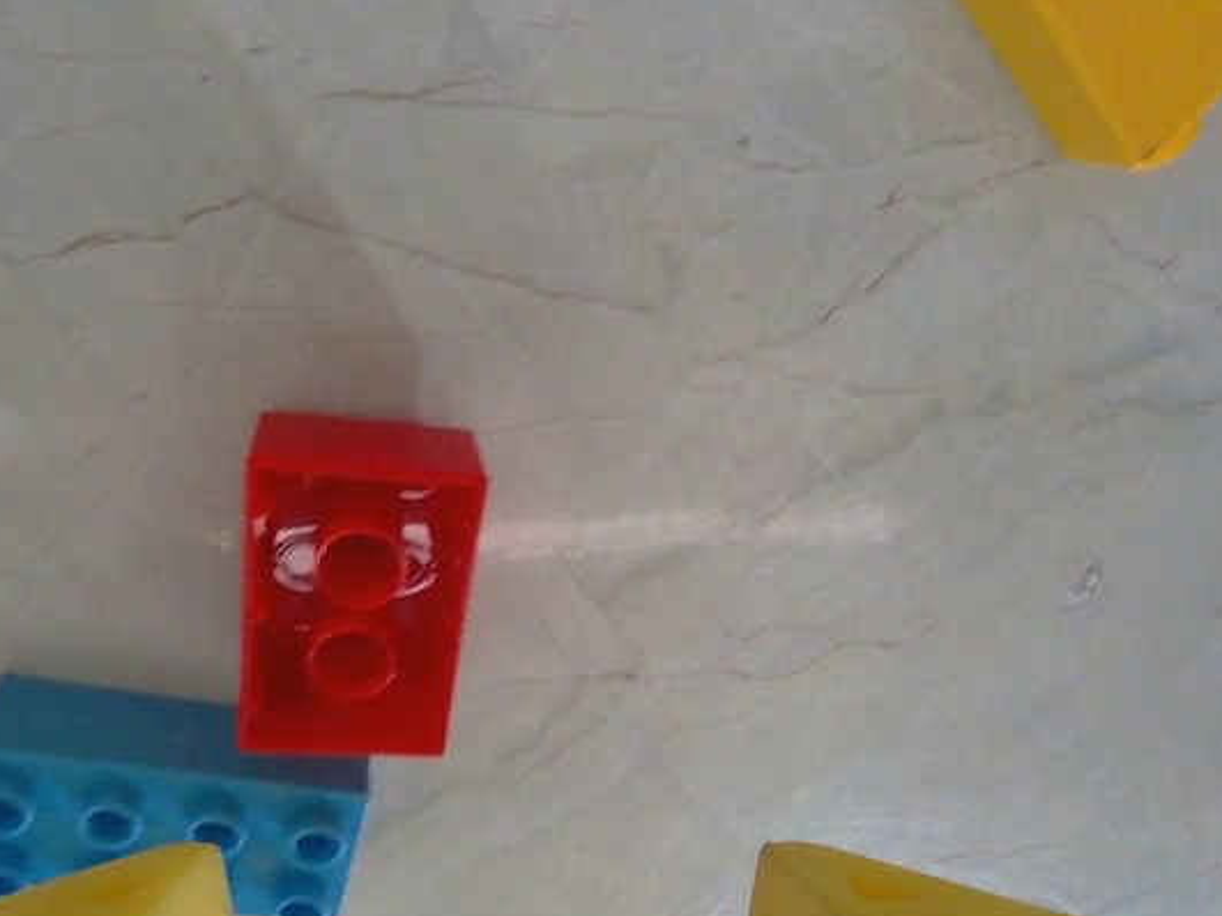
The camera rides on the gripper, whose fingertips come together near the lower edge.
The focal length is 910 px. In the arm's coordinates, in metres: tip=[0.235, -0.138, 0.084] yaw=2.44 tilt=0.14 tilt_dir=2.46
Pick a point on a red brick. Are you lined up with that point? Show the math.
Red brick: at (355, 583)
Spot straight below the gripper: (445, 654)
Offset right in the picture ≈ -0.013 m
Offset up in the picture ≈ 0.012 m
Picture right, in the arm's axes = (cos(yaw), sin(yaw)) = (cos(2.44), sin(2.44)) = (-0.764, 0.645)
Picture up, in the arm's axes = (-sin(yaw), cos(yaw)) = (-0.645, -0.764)
Move = offset right × picture right + offset up × picture up = -0.013 × (-0.764, 0.645) + 0.012 × (-0.645, -0.764) = (0.002, -0.018) m
Goal = tip + move = (0.235, -0.138) + (0.002, -0.018) = (0.237, -0.156) m
Distance to move = √(0.002² + (-0.018)²) = 0.018 m
Lined up (within 0.02 m)? 0.018 < 0.02, so yes
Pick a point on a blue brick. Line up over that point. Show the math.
Blue brick: at (155, 808)
Spot straight below the gripper: (445, 654)
Offset right in the picture ≈ -0.047 m
Offset up in the picture ≈ -0.028 m
Picture right, in the arm's axes = (cos(yaw), sin(yaw)) = (cos(2.44), sin(2.44)) = (-0.764, 0.645)
Picture up, in the arm's axes = (-sin(yaw), cos(yaw)) = (-0.645, -0.764)
Move = offset right × picture right + offset up × picture up = -0.047 × (-0.764, 0.645) + (-0.028) × (-0.645, -0.764) = (0.054, -0.009) m
Goal = tip + move = (0.235, -0.138) + (0.054, -0.009) = (0.289, -0.147) m
Distance to move = √(0.054² + (-0.009)²) = 0.055 m
Lined up before the move (within 0.02 m)? 0.055 ≥ 0.02, so no
